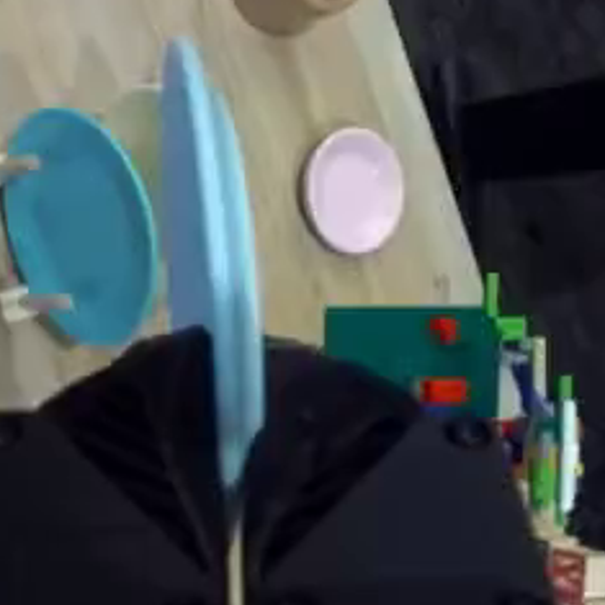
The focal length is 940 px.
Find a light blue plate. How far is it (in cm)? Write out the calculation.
Pixel: (78, 225)
Opposite edges: (55, 109), (102, 344)
Apparent size = √((102 - 55)² + (344 - 109)²) = 240 px
Physical size ≈ 11.1 cm
Depth = focal length × physical size / apparent size = 940 × 11.1 / 240 = 43.5 cm
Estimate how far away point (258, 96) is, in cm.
57.4
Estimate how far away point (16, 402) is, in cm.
49.5
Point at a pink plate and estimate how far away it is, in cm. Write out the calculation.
Pixel: (353, 171)
Opposite edges: (353, 130), (353, 253)
Apparent size = 253 - 130 = 123 px
Physical size ≈ 7.8 cm
Depth = focal length × physical size / apparent size = 940 × 7.8 / 123 = 59.6 cm
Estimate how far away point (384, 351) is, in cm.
62.8
